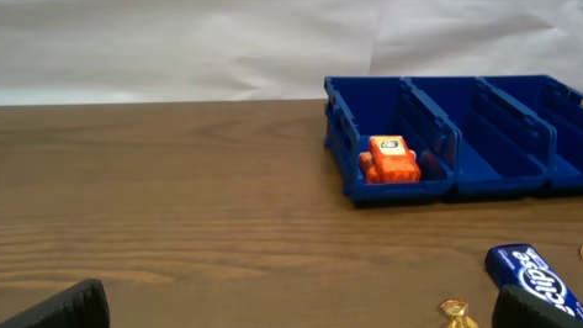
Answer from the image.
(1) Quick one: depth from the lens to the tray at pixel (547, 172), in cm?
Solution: It's 39.0 cm away.
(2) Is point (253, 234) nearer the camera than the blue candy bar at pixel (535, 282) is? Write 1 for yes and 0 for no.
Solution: 0
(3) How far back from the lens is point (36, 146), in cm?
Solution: Close to 48.6 cm.
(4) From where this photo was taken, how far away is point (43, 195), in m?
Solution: 0.404 m from the camera.
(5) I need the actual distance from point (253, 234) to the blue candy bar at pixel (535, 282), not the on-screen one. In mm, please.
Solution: That's roughly 226 mm.
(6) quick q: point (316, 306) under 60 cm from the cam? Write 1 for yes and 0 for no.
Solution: 1
